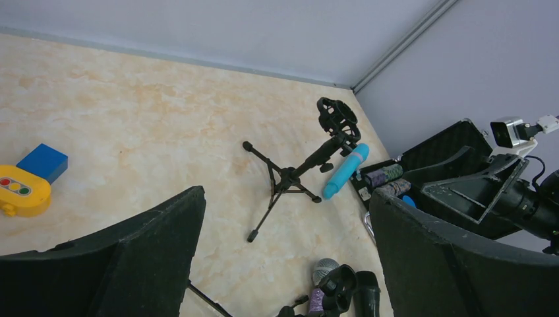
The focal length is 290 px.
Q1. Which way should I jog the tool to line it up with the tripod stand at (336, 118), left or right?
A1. right

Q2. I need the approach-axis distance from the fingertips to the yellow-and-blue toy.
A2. 10.7 centimetres

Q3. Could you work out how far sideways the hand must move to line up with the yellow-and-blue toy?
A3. left 29.1 centimetres

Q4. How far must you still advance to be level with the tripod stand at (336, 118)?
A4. 27.9 centimetres

